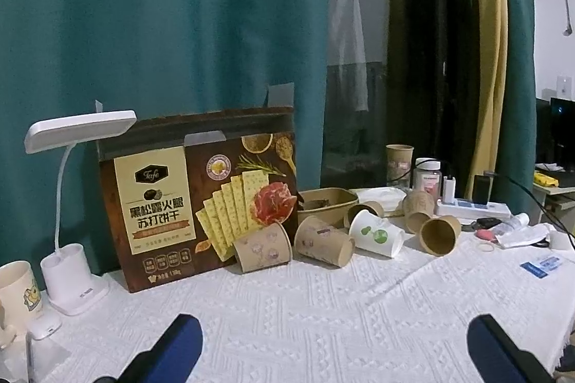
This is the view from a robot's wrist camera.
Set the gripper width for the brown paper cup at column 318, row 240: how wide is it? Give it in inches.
approximately 2.4 inches
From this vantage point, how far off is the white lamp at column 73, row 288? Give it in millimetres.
approximately 373 millimetres
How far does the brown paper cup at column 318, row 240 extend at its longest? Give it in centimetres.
approximately 10.1 centimetres
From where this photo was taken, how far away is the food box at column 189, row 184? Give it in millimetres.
approximately 446 millimetres
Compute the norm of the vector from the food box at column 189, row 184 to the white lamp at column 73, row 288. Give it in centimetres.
approximately 26.8 centimetres
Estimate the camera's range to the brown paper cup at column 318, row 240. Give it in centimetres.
approximately 52.1 centimetres
